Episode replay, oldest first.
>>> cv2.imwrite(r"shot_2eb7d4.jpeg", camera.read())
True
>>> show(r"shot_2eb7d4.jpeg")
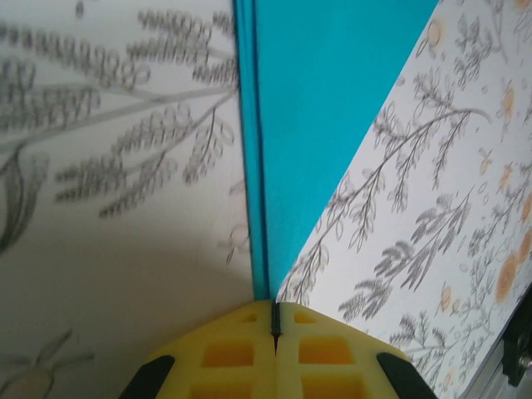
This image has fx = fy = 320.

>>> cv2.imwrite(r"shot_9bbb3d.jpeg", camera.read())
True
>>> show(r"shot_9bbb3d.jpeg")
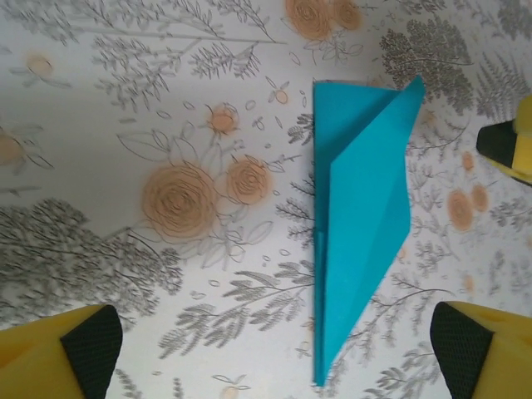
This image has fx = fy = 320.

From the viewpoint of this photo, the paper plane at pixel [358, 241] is 215 millimeters away.
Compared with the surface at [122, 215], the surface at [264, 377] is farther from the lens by 24 millimeters.
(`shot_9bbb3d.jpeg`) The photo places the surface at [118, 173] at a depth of 157 millimeters.
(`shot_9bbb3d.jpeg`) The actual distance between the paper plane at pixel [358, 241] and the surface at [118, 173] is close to 150 millimeters.
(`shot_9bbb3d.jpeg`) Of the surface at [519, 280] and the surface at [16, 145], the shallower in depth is the surface at [16, 145].
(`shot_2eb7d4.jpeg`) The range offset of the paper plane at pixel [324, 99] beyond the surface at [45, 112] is 39 millimeters.
